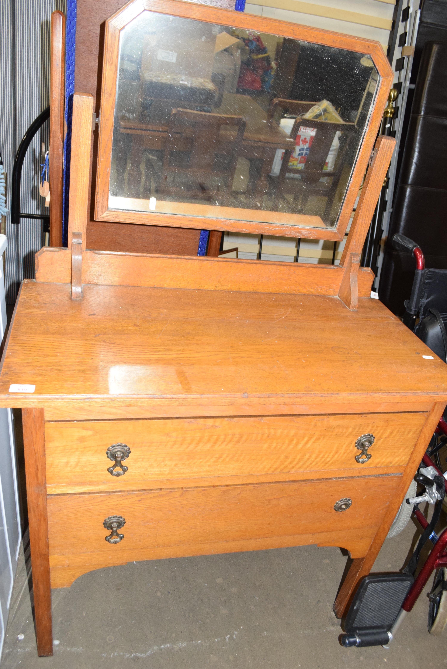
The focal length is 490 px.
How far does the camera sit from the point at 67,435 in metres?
1.06

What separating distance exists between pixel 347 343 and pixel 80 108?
90cm

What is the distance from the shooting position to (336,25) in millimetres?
3039

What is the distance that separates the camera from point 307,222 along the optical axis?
151cm

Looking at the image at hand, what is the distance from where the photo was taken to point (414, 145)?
2.91 meters

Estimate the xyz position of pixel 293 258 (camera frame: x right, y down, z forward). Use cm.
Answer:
(52, -57, 365)

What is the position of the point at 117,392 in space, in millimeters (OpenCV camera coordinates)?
(-217, 118, 1006)

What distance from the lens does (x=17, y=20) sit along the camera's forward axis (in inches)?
99.1

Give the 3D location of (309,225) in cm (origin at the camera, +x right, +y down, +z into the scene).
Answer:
(26, -33, 151)

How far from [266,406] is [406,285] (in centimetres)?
239

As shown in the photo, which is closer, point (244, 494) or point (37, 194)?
point (244, 494)

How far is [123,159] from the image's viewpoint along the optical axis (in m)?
1.30

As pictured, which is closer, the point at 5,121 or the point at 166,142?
the point at 166,142

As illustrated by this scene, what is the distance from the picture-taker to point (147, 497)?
1210 mm

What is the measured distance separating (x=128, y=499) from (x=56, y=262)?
655 mm

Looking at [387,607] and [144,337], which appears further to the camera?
[387,607]

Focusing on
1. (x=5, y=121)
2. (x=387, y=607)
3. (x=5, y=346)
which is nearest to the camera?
(x=5, y=346)

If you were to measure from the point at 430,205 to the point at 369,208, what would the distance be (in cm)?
183

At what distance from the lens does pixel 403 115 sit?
301 centimetres

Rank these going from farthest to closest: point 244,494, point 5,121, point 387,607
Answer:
point 5,121 > point 387,607 > point 244,494

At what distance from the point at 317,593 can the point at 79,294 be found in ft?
4.25

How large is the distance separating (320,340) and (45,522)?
82cm

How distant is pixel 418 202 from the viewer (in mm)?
3039
